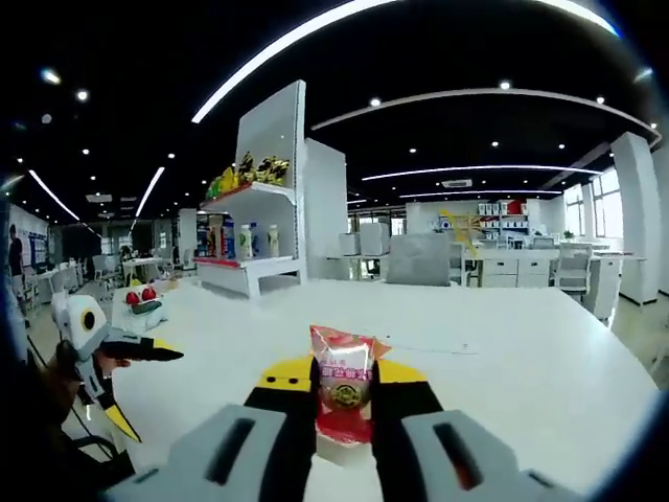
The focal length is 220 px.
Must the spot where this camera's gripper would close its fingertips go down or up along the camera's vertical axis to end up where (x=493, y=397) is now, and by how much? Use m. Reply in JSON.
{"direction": "down", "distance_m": 0.180}

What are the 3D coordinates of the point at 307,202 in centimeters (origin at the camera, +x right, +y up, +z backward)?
(-48.2, 67.4, -289.6)

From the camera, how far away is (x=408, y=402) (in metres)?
0.068

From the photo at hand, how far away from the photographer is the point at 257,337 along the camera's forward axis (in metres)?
0.546

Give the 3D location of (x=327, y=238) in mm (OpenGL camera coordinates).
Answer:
(-233, 197, -3226)

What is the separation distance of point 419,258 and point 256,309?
3.674 ft

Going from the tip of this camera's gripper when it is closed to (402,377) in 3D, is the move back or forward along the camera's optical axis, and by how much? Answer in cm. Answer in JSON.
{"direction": "back", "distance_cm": 4.3}

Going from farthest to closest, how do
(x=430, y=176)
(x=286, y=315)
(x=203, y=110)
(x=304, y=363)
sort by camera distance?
(x=430, y=176) → (x=203, y=110) → (x=286, y=315) → (x=304, y=363)

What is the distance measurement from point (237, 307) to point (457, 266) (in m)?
2.055

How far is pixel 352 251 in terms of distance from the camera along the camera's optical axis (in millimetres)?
2807

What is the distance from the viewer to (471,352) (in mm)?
392

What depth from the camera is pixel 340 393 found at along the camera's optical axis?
8.7 centimetres

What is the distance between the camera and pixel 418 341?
1.604 ft

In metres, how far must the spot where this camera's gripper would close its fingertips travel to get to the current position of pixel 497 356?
0.424

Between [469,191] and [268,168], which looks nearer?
[268,168]

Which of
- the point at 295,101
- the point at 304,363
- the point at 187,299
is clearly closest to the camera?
the point at 304,363

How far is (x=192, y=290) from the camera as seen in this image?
1082 millimetres

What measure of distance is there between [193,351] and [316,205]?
2.782 metres

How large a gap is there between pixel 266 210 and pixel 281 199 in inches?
6.24

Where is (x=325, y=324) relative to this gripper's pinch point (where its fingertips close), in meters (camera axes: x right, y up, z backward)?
(-0.066, -0.163, -0.512)

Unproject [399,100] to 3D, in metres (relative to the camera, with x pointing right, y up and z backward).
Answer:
(0.713, 1.924, -2.258)

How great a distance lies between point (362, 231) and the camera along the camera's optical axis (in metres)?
2.698

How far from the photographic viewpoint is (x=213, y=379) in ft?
1.085

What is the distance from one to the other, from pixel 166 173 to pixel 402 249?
16.997ft

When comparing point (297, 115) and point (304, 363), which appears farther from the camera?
point (297, 115)

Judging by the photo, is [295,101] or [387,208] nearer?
[295,101]

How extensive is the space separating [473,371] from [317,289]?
34.44 inches
